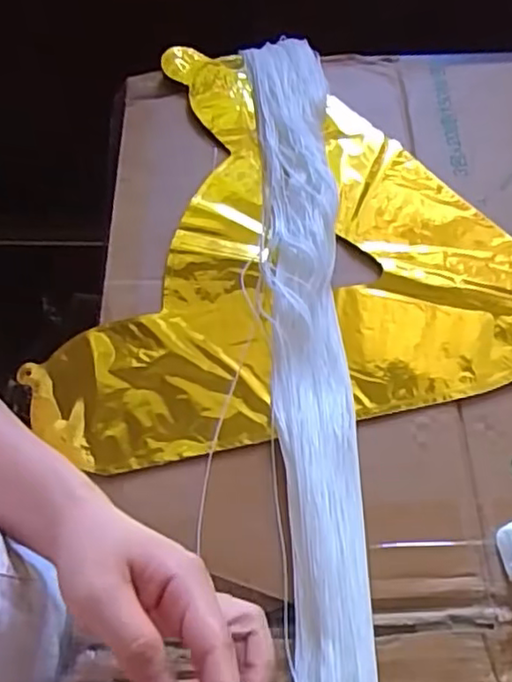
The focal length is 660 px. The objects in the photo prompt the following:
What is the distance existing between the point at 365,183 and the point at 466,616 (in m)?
0.325

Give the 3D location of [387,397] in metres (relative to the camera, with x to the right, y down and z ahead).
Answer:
(0.089, 0.038, 0.447)

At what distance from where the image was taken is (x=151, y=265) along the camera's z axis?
0.507 metres

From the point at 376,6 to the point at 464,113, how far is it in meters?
0.507

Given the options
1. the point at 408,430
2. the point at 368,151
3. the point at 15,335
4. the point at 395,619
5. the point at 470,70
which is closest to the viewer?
the point at 395,619

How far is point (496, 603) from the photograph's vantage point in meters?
0.391

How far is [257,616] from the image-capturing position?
33.1cm

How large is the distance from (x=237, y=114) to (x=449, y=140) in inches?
7.40

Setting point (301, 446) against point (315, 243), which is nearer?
point (301, 446)

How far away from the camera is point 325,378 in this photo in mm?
439

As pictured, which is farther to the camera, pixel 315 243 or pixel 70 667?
pixel 315 243

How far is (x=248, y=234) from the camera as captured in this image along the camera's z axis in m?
0.517

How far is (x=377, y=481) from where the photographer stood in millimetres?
425

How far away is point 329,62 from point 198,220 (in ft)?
0.751

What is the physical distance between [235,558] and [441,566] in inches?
4.93

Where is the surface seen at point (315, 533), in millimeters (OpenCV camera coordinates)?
(35, 112, 391)

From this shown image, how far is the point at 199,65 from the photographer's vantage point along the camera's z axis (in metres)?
0.604

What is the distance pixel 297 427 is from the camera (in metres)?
0.423

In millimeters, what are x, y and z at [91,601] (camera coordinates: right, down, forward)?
(-72, 114, 298)

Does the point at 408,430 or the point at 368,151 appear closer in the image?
the point at 408,430

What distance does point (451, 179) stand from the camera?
21.52 inches

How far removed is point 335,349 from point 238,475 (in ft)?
0.348

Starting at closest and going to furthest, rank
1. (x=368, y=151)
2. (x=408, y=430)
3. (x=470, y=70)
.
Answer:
1. (x=408, y=430)
2. (x=368, y=151)
3. (x=470, y=70)
